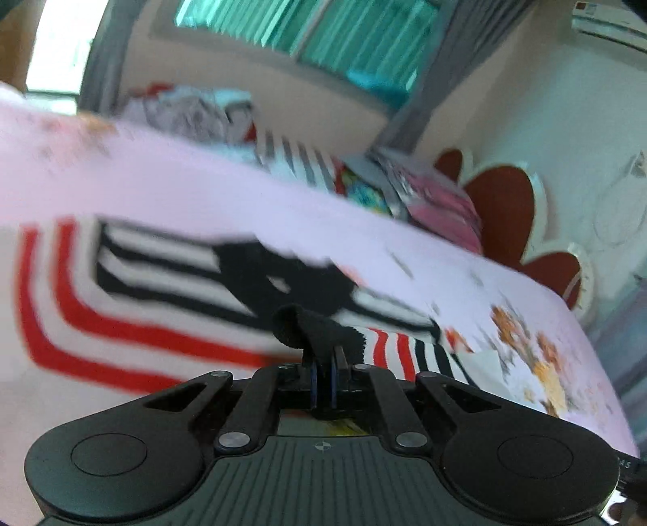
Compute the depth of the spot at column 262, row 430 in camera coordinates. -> 67 mm
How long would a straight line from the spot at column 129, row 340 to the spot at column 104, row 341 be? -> 19 mm
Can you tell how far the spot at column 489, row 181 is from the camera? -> 1408 mm
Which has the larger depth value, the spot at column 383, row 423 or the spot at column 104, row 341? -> The spot at column 104, row 341
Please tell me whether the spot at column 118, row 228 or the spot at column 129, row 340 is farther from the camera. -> The spot at column 118, row 228
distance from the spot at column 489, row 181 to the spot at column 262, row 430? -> 1717 mm
